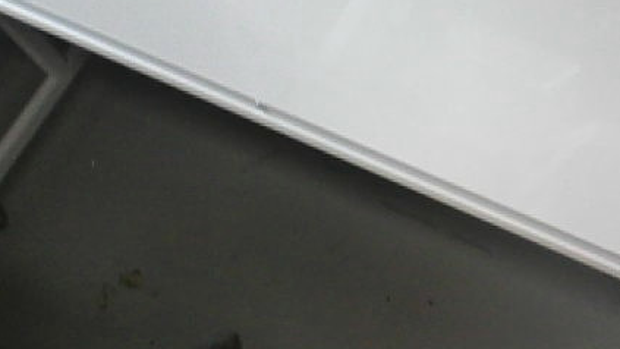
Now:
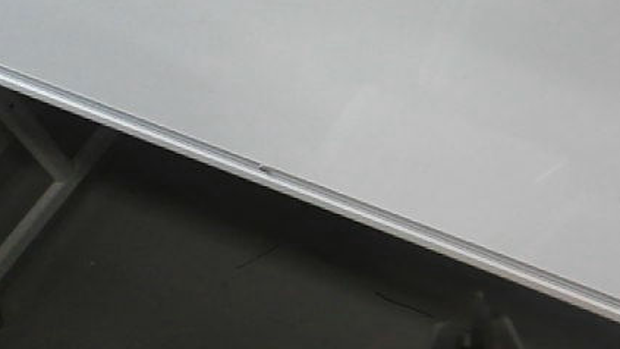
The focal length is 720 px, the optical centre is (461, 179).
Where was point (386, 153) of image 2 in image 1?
[389, 98]
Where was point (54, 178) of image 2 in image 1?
[48, 73]
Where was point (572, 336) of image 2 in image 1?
hidden
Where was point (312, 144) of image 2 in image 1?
[310, 84]
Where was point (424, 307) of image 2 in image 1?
[428, 217]
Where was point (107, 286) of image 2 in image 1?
[109, 186]
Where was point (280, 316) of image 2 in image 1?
[284, 221]
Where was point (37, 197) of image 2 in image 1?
[32, 94]
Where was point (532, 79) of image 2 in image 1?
[552, 30]
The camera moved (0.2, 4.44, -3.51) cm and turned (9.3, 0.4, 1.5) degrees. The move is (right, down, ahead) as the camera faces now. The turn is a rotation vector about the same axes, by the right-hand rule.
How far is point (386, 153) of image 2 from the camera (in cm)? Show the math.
Match in image 1: (389, 98)
Lens distortion: small
Without the rotation = (389, 98) rotated by (-9.3, -0.4, -1.5) degrees = (384, 217)
Parallax in y = 217 - 153 = 64 px
Pixels from centre = 217 - 179 = 38 px
Depth = (focal length × move down - pixels from centre × move ahead) / parallax = (720 × 4.44 - 38 × (-3.51)) / 64 = (3196.8 - (-133.38)) / 64 = 3330.18 / 64 = 52.0 cm
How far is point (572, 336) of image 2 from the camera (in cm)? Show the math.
Match in image 1: hidden, so can't triangulate
Depth by eye ≈ 118.9 cm
